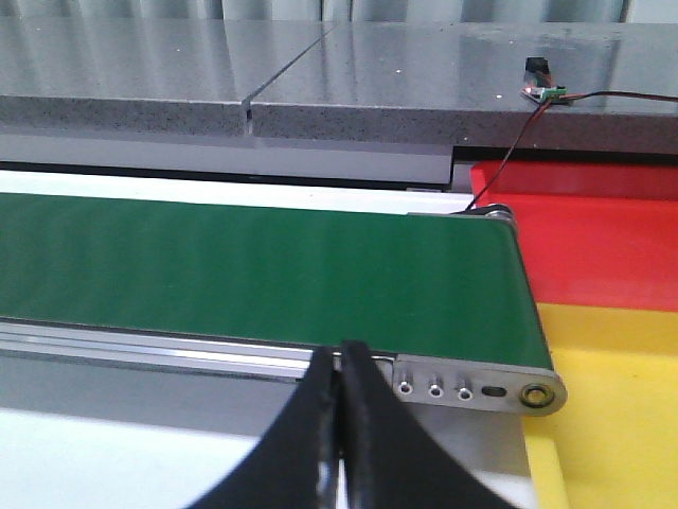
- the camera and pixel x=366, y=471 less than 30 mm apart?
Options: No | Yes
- No
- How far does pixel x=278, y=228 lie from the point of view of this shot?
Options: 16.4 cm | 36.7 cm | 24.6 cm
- 36.7 cm
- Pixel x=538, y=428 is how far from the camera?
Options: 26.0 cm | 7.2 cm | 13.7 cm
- 26.0 cm
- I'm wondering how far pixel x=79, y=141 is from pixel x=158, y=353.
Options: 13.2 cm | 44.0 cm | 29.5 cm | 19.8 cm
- 44.0 cm
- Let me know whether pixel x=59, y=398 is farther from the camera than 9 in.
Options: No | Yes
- Yes
